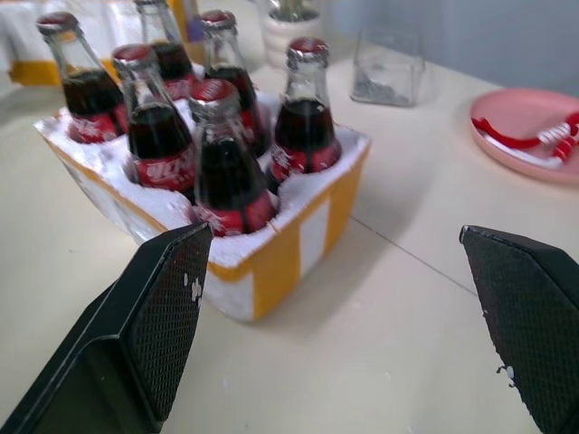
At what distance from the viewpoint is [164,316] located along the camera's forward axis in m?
0.069

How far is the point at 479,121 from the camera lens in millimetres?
453

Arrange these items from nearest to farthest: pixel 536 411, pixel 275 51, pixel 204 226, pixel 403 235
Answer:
pixel 536 411
pixel 204 226
pixel 403 235
pixel 275 51

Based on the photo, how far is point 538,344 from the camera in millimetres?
70

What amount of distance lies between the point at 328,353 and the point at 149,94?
23.5cm

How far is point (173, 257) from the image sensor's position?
7.4 centimetres

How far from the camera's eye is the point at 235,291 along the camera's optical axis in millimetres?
237

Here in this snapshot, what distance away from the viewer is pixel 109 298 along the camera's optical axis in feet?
0.205

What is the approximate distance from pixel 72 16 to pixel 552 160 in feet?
1.689

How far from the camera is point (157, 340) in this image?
0.217ft

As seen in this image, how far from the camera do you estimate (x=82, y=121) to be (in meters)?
0.301

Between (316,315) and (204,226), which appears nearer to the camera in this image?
(204,226)

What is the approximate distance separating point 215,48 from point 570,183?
17.02 inches

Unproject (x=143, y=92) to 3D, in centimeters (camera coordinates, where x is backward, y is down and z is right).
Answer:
(-24.1, -8.5, -9.7)

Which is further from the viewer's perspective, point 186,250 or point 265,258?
point 265,258

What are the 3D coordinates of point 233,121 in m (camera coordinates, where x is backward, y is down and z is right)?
(-0.206, -0.055, -0.030)

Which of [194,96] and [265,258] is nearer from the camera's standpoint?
[194,96]

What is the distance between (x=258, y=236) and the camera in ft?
0.755

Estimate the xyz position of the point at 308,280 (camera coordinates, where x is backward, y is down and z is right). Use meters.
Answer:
(-0.325, 0.059, 0.021)

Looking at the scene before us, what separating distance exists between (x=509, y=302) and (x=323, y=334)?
22.9 cm

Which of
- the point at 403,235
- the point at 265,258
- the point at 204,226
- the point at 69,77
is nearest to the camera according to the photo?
the point at 204,226

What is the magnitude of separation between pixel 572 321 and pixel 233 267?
0.573 feet

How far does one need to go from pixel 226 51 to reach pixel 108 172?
13.3 centimetres
